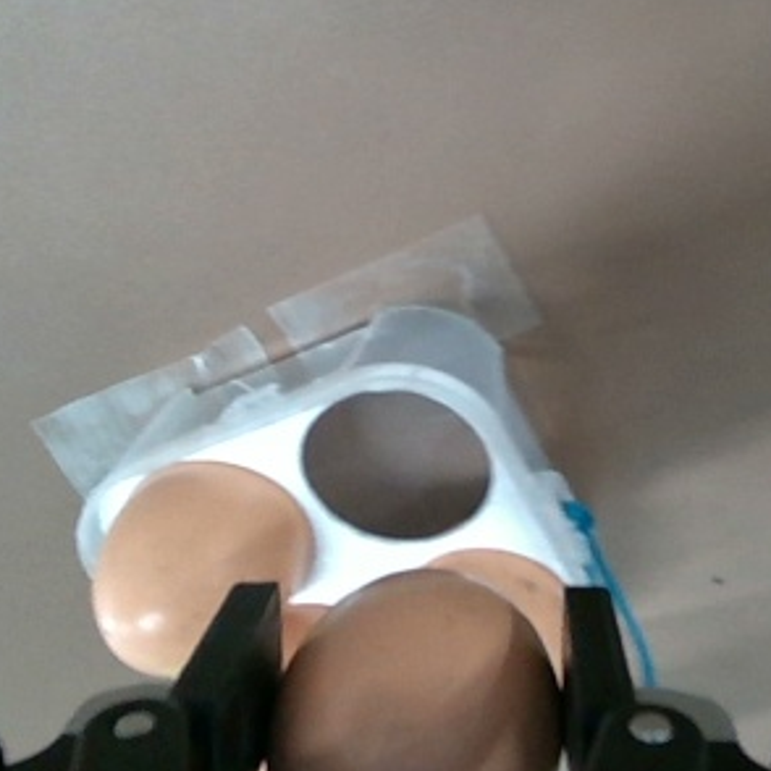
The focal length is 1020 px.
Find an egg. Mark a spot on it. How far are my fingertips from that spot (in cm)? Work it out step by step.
Where the fingertips would meet: pixel (424, 641), depth ≈ 16.4 cm
Egg: pixel (203, 528), depth ≈ 21.1 cm
Forward = object depth - fingertip depth = 21.1 - 16.4 = 4.7 cm
Right of the fingertips ≈ -4.9 cm
Down from the fingertips ≈ -0.6 cm
Straight-line distance = √(forward² + right² + down²) = √(4.7² + (-4.9)² + (-0.6)²) = 6.8 cm
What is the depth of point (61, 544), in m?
0.275
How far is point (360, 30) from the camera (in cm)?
21.2
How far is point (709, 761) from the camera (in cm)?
11.5
